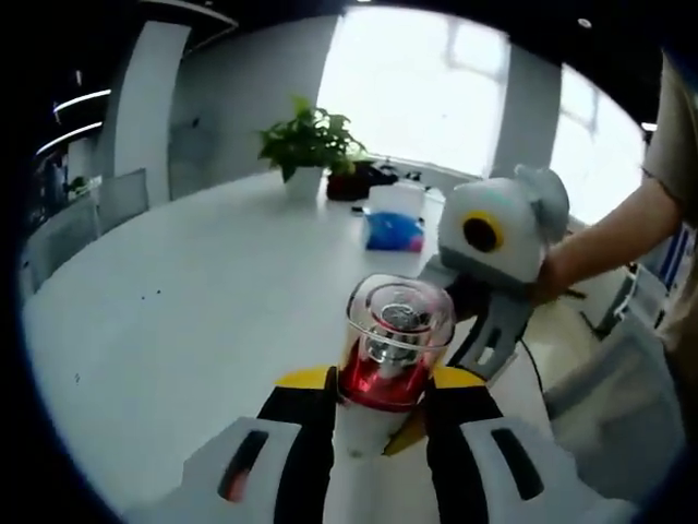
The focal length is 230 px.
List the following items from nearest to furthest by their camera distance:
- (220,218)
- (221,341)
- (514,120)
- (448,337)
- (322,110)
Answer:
(448,337), (221,341), (220,218), (322,110), (514,120)

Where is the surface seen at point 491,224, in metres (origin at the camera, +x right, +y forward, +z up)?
(0.066, 0.114, 0.024)

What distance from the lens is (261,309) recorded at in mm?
289

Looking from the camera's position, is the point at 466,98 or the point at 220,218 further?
the point at 466,98

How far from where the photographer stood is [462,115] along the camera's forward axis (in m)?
1.630

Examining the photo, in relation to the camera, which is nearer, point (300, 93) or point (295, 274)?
point (295, 274)

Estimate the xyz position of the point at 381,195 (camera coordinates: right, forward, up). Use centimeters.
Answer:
(2.1, 50.3, 16.4)

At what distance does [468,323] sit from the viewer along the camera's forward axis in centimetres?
32.7

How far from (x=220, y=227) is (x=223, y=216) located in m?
0.095

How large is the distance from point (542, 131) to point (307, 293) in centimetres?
241.5

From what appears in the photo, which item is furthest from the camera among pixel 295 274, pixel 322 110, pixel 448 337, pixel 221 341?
pixel 322 110

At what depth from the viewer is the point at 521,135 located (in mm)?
1521

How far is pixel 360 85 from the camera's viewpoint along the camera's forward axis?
1.623m

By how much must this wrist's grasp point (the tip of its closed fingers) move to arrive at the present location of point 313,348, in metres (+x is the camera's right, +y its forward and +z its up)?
(-0.065, 0.127, -0.042)

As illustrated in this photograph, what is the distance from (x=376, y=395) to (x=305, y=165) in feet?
2.400

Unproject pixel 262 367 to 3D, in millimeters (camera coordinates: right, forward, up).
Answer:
(-118, 212, -106)

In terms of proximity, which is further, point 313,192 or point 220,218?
point 313,192

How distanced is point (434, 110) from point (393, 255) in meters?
1.892

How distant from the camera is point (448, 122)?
5.581ft

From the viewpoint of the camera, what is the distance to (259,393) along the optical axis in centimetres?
18.5

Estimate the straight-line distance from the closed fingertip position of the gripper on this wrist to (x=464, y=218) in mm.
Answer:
97

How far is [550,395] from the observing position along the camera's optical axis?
0.661ft

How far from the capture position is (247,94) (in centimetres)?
162.0

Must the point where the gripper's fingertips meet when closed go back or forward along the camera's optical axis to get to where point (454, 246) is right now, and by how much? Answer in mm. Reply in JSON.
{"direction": "forward", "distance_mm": 21}

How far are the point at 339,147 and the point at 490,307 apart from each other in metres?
0.753

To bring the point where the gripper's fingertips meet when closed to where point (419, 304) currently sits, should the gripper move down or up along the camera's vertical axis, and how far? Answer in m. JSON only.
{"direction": "up", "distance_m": 0.037}

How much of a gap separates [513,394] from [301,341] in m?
0.272
